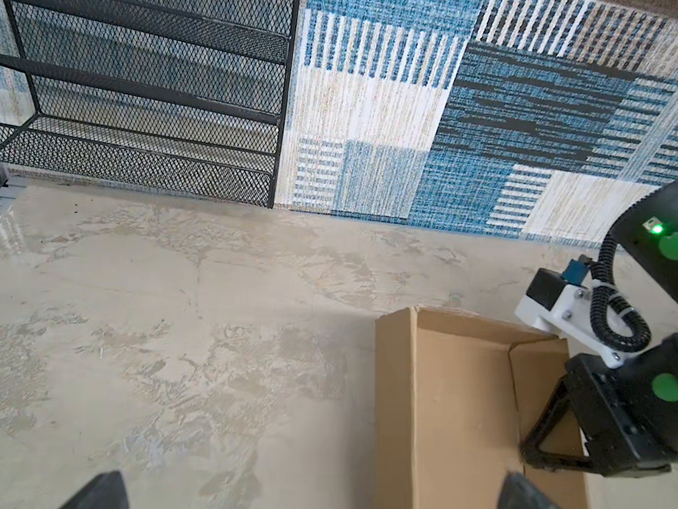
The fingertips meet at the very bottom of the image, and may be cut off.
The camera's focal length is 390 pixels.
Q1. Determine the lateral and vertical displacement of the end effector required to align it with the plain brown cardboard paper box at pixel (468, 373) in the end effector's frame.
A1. Right 147 millimeters and down 147 millimeters

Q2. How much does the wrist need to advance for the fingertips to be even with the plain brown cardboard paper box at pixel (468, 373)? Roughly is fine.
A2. ~211 millimeters

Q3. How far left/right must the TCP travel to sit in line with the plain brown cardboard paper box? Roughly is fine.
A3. Right 147 millimeters

